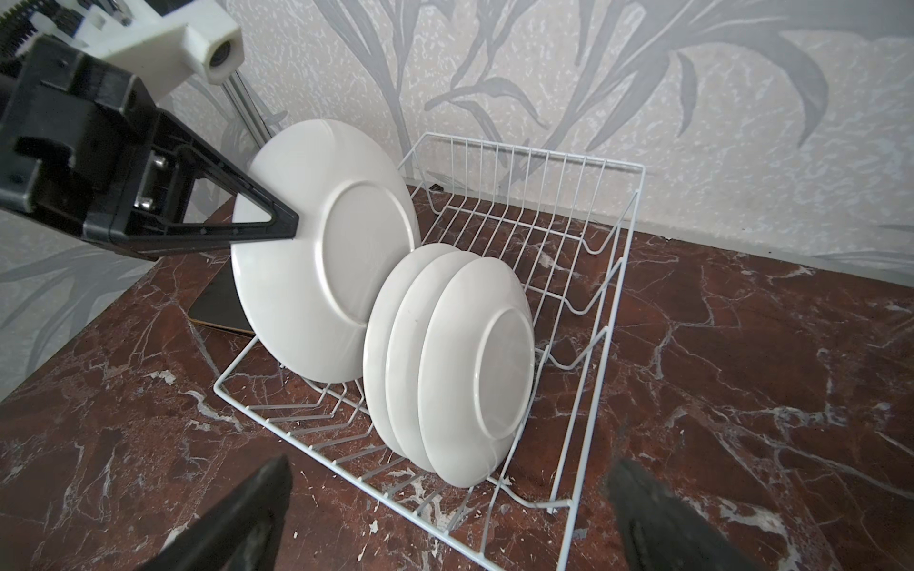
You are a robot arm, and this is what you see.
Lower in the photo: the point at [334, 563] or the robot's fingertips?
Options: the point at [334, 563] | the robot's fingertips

the point at [334, 563]

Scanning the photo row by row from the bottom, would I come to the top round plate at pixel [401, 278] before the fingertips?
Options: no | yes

no

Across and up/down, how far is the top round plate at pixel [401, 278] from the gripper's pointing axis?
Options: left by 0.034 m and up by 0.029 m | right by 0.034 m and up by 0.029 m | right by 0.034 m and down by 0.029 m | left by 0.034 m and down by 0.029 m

left by 0.034 m and down by 0.029 m

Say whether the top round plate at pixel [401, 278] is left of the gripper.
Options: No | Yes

Yes

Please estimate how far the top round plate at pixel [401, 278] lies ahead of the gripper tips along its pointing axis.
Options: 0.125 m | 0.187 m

0.187 m

